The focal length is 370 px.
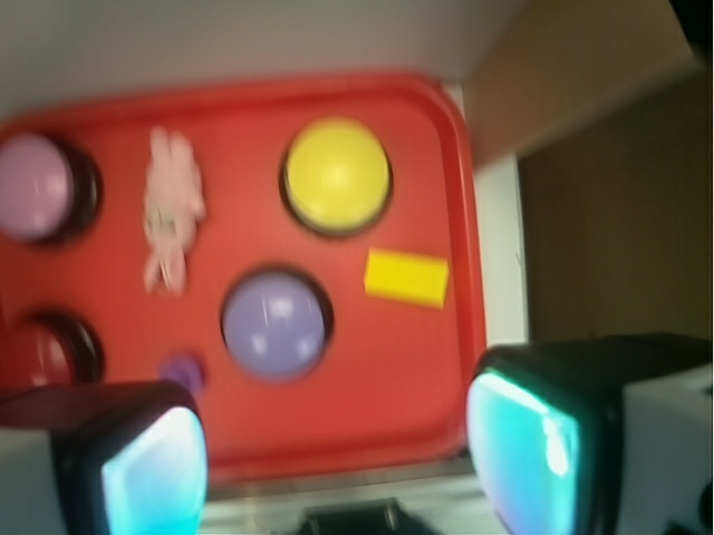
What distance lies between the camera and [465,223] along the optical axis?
0.277 m

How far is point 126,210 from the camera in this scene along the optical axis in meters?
0.271

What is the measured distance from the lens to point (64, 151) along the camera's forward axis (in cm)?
25.1

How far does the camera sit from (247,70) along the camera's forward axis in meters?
0.257

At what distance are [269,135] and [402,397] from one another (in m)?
0.228

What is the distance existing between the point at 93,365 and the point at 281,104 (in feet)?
0.799

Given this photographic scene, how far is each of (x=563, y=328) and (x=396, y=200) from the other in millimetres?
164

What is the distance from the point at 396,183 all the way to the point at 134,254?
8.15 inches

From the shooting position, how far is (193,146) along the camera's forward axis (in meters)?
0.274

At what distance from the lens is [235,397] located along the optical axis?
0.917 ft

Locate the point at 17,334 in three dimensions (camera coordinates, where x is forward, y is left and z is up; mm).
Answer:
(246, 232, -45)

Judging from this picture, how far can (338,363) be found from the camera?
0.285 meters

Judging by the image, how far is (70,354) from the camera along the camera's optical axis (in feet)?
0.842

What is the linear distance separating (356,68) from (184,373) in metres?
0.260

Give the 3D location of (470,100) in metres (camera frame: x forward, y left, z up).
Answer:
(0.276, -0.101, 0.132)

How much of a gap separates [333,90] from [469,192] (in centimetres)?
12.8

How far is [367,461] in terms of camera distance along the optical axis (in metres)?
0.282

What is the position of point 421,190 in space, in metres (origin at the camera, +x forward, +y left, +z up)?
(0.288, -0.064, 0.065)
